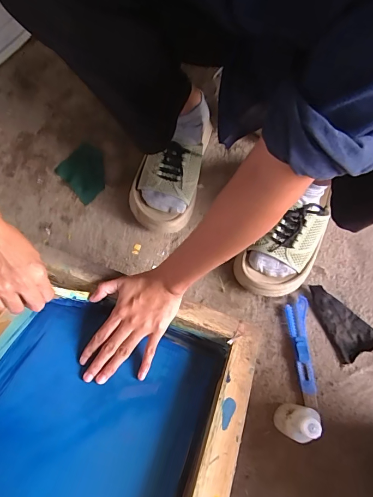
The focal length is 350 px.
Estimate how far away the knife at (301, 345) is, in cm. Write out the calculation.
Opposite edges: (295, 297), (306, 406)
Actual size across the view ≈ 15.5 cm
Size in pixels = √((306 − 295)² + (406 − 297)²) = 110 px
Distance = focal length × actual size ÷ size in pixels = 350 × 15.5 ÷ 110 = 49.3 cm
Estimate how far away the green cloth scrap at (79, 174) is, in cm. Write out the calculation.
Opposite edges: (70, 153), (103, 190)
Actual size across the view ≈ 8.2 cm
Size in pixels = √((103 − 70)² + (190 − 153)²) = 50 px
Distance = focal length × actual size ÷ size in pixels = 350 × 8.2 ÷ 50 = 57.4 cm
